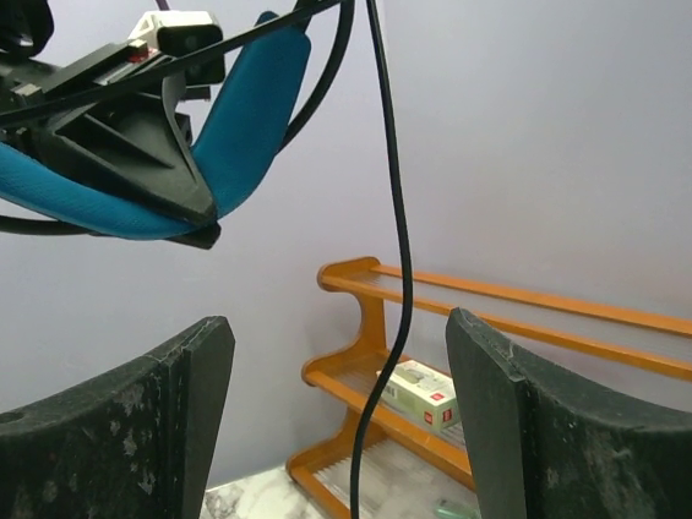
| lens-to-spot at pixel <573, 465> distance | 2.5 in |
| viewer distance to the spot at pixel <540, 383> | 3.3 in |
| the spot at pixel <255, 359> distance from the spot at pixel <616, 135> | 22.8 in |
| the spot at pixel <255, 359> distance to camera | 30.0 in |
